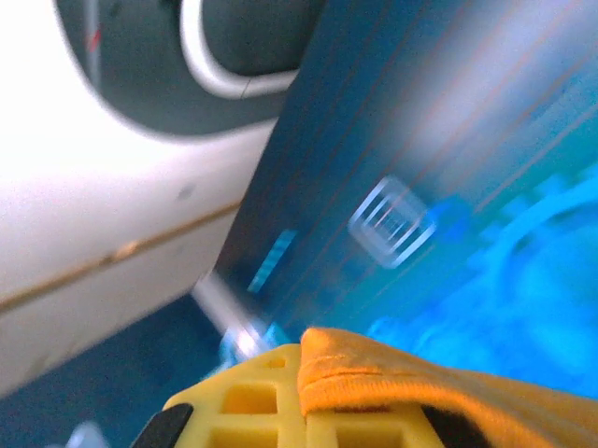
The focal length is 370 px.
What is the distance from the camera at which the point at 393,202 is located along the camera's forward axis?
45.7 centimetres

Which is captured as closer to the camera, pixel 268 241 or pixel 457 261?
pixel 457 261

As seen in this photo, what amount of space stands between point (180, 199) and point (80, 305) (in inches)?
36.51

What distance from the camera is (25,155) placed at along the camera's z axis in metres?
1.419

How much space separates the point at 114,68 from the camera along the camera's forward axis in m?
1.447

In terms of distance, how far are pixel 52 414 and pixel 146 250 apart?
191.3 centimetres

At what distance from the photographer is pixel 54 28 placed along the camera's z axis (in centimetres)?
120.8

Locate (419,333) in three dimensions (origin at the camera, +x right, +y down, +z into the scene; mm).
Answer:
(165, 148, 507)

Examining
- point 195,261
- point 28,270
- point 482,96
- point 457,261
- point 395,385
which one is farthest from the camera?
point 195,261

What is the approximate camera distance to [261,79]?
2.090 metres

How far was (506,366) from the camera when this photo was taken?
17.09 inches

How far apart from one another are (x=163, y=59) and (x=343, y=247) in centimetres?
144.0

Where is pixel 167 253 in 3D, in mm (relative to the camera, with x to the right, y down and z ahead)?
(-954, 184, 2626)

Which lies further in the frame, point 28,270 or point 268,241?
point 28,270

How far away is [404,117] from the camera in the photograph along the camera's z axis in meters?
0.407

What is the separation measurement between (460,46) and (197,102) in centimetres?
174.2

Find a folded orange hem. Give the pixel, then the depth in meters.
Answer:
[403,379], 0.064 meters

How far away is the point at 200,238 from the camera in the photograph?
2.818 m
